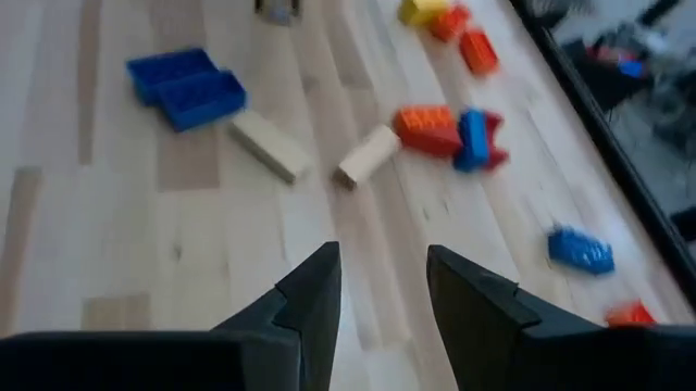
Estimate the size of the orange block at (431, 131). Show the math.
Real size ≈ 6.3 cm
Opposite edges: (396, 131), (457, 131)
Apparent size = 457 - 396 = 61 px
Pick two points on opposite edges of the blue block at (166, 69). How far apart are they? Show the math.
Real size ≈ 6.6 cm
Opposite edges: (134, 86), (204, 51)
Apparent size = sqrt((204 - 134)^2 + (86 - 51)^2) = 78 px
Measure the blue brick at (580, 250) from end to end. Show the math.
Real size ≈ 6.7 cm
Opposite edges: (548, 239), (613, 261)
Apparent size = sqrt((613 - 548)^2 + (261 - 239)^2) = 69 px
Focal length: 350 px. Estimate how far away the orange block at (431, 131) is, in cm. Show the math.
Distance from the camera = focal length * real size / apparent size = 350 * 6.3 / 61 = 36.1 cm
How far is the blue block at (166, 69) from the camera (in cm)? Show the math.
Distance from the camera = focal length * real size / apparent size = 350 * 6.6 / 78 = 29.6 cm
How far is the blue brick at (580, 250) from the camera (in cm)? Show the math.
Distance from the camera = focal length * real size / apparent size = 350 * 6.7 / 69 = 34.0 cm
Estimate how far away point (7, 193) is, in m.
0.235
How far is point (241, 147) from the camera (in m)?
0.309
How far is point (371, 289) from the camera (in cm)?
28.7
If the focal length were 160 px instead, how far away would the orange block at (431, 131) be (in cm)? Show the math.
Distance from the camera = focal length * real size / apparent size = 160 * 6.3 / 61 = 16.5 cm
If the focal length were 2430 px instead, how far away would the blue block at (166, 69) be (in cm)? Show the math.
Distance from the camera = focal length * real size / apparent size = 2430 * 6.6 / 78 = 205.6 cm
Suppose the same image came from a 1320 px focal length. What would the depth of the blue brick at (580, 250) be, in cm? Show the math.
Distance from the camera = focal length * real size / apparent size = 1320 * 6.7 / 69 = 128.2 cm
